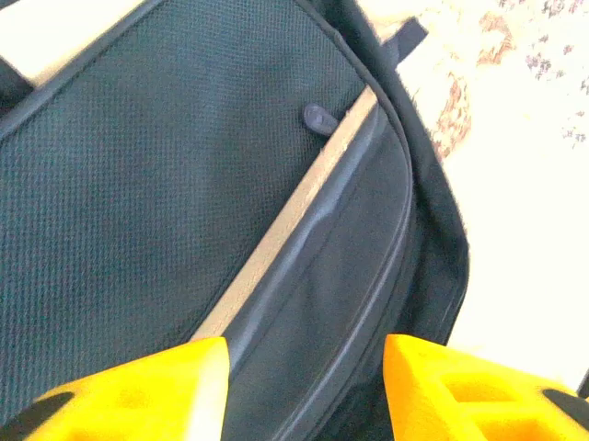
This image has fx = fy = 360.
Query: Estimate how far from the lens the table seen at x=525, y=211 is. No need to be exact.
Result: 38 cm
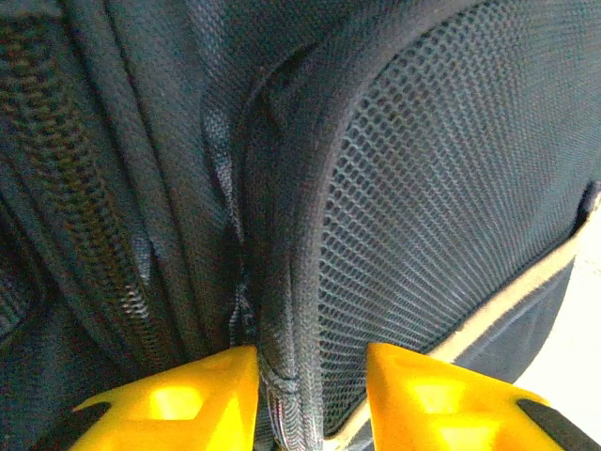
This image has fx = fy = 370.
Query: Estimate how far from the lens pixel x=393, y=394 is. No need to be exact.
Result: 7 cm
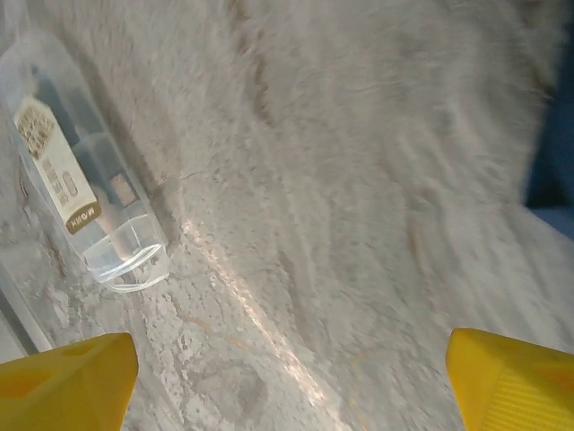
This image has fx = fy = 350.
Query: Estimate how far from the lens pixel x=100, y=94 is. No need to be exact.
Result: 19 cm
